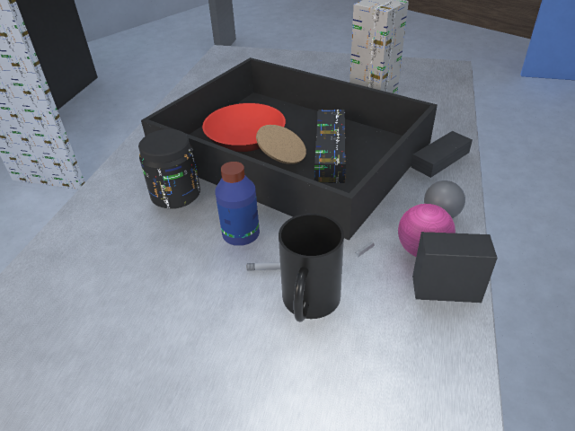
From the viewpoint of this photo, the spot at pixel (499, 301) is 1538 millimetres away.
How much farther the block near (441, 153) is than the ball near (446, 197) from the camera: 121 millimetres.
Of the two, the jar near (169, 168) and the spot at pixel (170, 117), the farther is the spot at pixel (170, 117).
From the lens, the spot at pixel (60, 103) is about 2640 millimetres away.
The spot at pixel (394, 136) has a depth from the camera of 881 millimetres.
